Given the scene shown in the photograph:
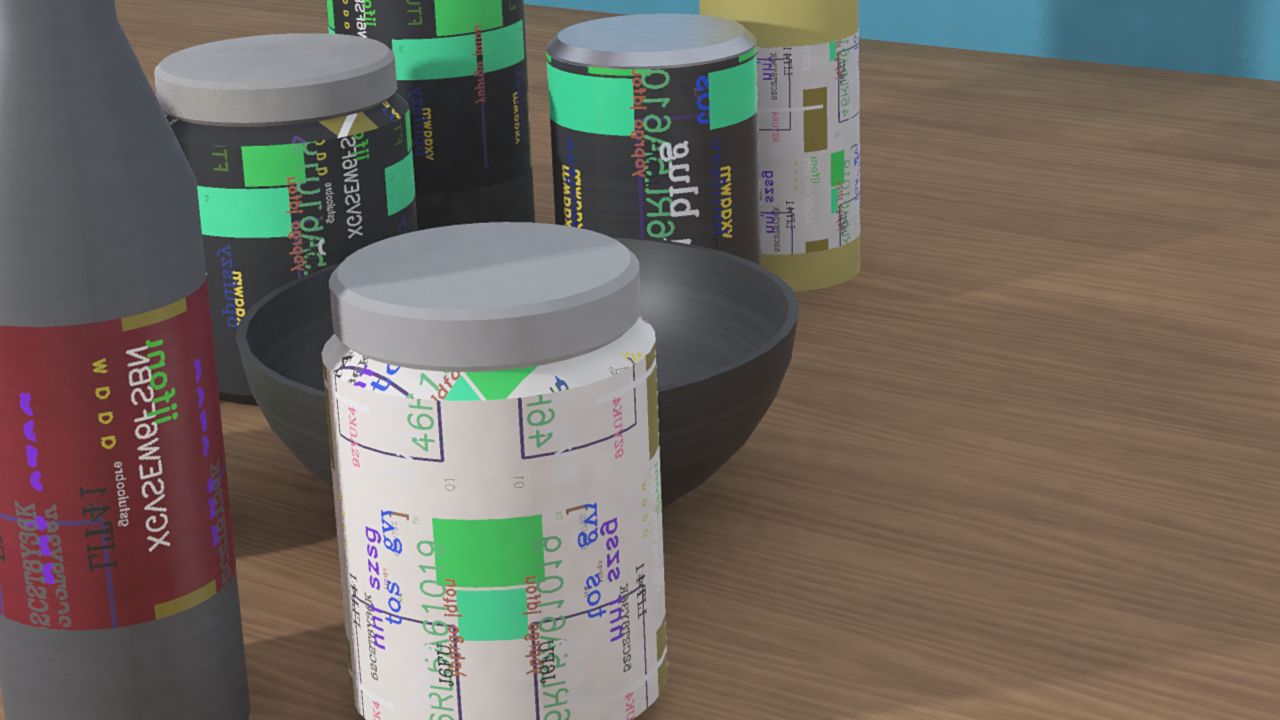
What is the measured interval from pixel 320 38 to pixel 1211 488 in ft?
1.13

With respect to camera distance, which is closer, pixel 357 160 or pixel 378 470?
pixel 378 470

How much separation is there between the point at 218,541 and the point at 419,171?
35.6 centimetres

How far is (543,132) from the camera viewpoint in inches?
45.92

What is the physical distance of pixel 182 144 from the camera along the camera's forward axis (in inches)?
31.02

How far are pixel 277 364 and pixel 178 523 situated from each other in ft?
0.56

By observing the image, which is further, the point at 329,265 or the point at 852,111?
the point at 852,111

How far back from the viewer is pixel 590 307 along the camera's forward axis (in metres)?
0.55

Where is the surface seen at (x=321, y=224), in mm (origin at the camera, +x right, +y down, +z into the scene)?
(-105, -45, 791)

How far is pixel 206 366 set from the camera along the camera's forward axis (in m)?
0.56

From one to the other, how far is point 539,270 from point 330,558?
6.56 inches

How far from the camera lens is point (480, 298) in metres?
0.54

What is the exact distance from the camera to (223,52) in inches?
32.40

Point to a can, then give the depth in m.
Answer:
(657, 130), 0.815 m

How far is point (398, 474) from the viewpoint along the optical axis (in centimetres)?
54.9

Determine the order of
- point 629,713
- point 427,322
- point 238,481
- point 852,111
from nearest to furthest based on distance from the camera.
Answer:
point 427,322 → point 629,713 → point 238,481 → point 852,111

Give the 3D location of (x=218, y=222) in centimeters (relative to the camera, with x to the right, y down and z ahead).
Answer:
(-13.9, -4.5, 79.0)

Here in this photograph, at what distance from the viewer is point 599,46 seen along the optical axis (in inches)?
32.36
